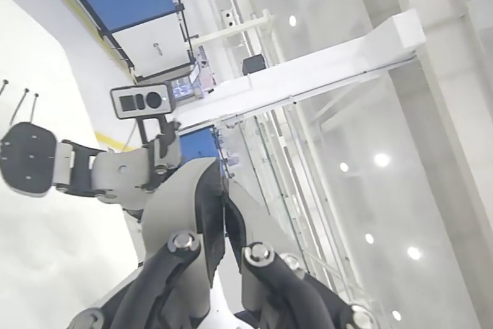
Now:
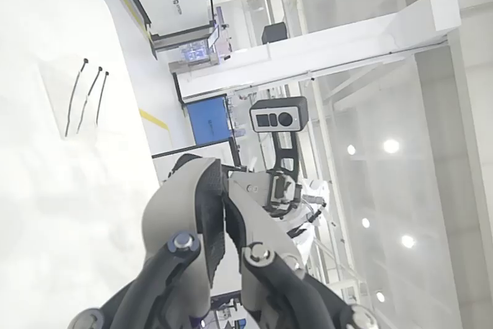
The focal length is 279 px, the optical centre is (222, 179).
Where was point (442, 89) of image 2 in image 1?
[420, 100]
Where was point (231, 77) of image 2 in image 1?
[217, 109]
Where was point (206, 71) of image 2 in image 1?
[192, 105]
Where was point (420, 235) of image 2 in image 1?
[425, 245]
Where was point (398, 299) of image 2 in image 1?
[414, 316]
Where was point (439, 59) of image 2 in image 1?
[412, 74]
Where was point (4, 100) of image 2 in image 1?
out of view
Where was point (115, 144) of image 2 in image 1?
hidden
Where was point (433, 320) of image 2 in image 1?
out of view
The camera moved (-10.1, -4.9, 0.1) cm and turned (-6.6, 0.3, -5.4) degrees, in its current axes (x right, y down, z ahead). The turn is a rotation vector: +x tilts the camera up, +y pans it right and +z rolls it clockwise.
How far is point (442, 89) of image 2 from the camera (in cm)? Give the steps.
Same point in image 1: (420, 100)
Lens distortion: small
Corrected for the turn = (420, 100) rotated by (6.6, -0.3, 5.4) degrees = (433, 84)
Disparity in x = 433 − 442 = -9 px, too small to triangulate
Estimated depth ≈ 301.1 cm
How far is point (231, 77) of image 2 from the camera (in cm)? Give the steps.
Same point in image 1: (217, 109)
Lens distortion: small
Corrected for the turn = (217, 109) rotated by (6.6, -0.3, 5.4) degrees = (224, 73)
Disparity in x = 224 − 231 = -7 px, too small to triangulate
Estimated depth ≈ 360.8 cm
